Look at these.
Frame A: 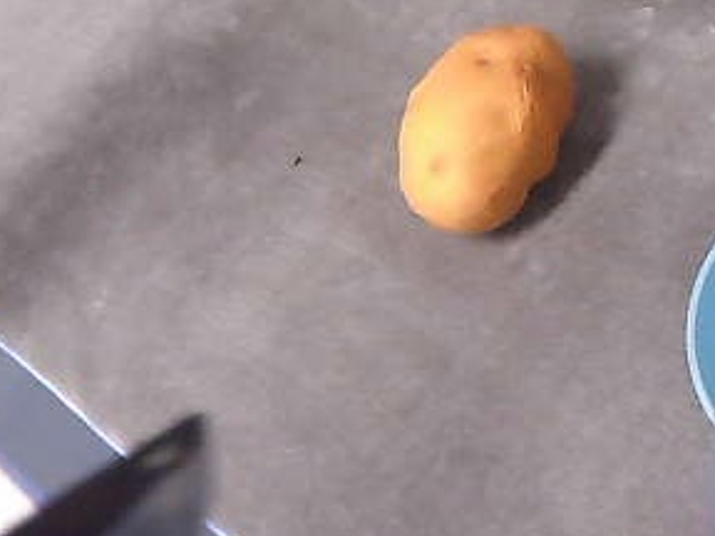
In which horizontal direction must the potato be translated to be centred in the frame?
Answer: left
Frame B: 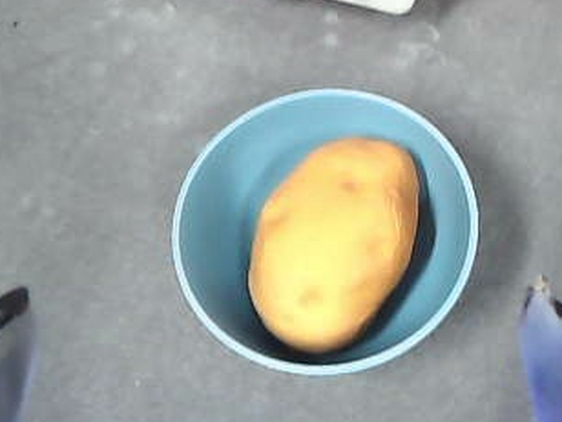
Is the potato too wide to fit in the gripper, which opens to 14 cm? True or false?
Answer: false
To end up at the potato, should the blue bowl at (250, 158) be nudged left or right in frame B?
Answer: right
